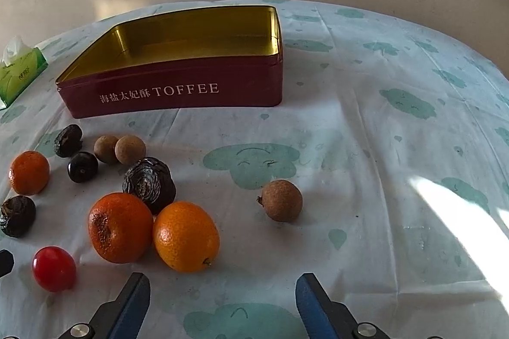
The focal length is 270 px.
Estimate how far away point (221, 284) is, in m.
0.146
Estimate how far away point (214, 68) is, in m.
0.194
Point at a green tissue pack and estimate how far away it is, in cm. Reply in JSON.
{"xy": [13, 76], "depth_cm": 32.3}
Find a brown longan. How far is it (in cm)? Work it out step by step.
Location: (282, 200)
Opposite edges: (265, 185), (298, 217)
Size in pixels = √((298 − 265)² + (217 − 185)²) = 46 px
Real size ≈ 2.7 cm
Depth = focal length × real size / size in pixels = 270 × 2.7 / 46 = 15.8 cm
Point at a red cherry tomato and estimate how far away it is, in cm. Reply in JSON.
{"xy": [54, 268], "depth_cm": 13.8}
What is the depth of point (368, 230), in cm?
14.8
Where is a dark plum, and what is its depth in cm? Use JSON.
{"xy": [83, 166], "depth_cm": 18.9}
